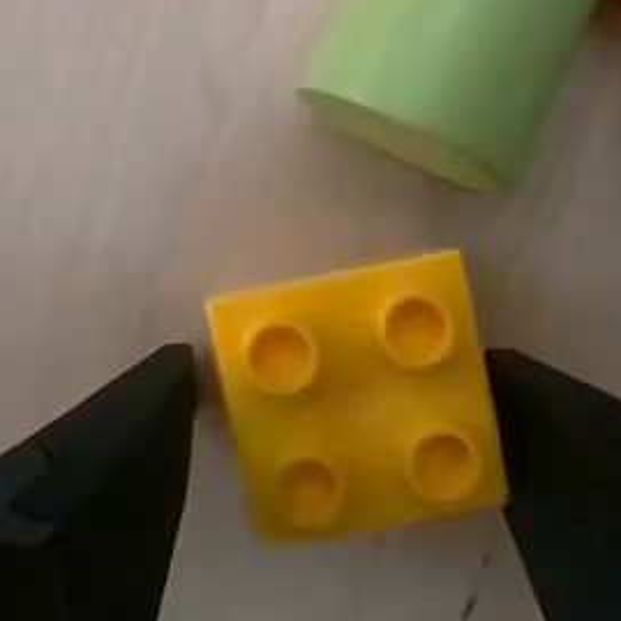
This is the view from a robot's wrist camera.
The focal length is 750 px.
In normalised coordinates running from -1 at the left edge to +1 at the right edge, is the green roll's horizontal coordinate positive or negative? Positive.
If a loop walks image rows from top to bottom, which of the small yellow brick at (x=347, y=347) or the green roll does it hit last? The small yellow brick.
